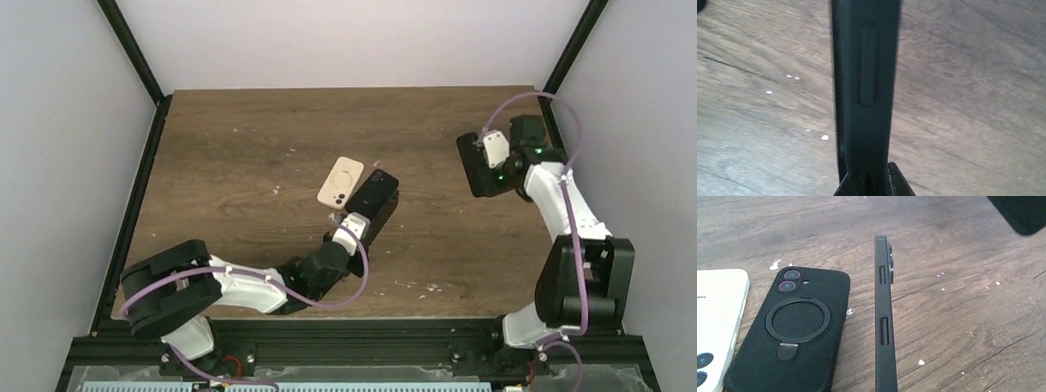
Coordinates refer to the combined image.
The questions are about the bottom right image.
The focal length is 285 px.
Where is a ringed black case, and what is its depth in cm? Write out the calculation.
Position in the image: (792, 335)
Edges: (750, 328), (839, 346)
Span in the image = sqrt((839 - 750)^2 + (346 - 328)^2) = 91 px
Real span ≈ 7.6 cm
Distance from the camera = focal length * real span / span in the image = 285 * 7.6 / 91 = 23.8 cm
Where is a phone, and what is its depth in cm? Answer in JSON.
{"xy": [881, 335], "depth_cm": 11.2}
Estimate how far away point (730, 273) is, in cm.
28.4
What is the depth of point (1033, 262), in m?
0.37
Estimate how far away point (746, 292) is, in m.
0.28
